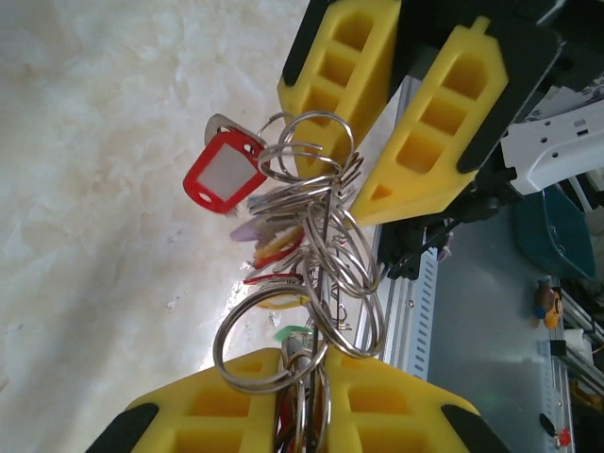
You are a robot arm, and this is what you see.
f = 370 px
### Along the viewing direction, how far away is point column 168, row 71, in centimetres?
33.0 centimeters

### Estimate how far from the lens point column 494, row 344 is. Give it in centimetres.
57.3 centimeters

### Which is farther out, point column 540, row 396 or point column 426, row 419?
point column 540, row 396

### Say how far point column 187, row 156 is from point column 494, row 344. Give it in centimetres.
53.4 centimeters

### I want to know how far point column 248, row 369 is from the camera. Give it in centimetres.
7.8 centimeters

### What is the depth value of point column 54, row 259, in centimetres?
24.1 centimeters

### How far would I have to move to get from point column 540, row 396 to point column 54, row 259 in a straight line, in centimetres?
74.6 centimeters

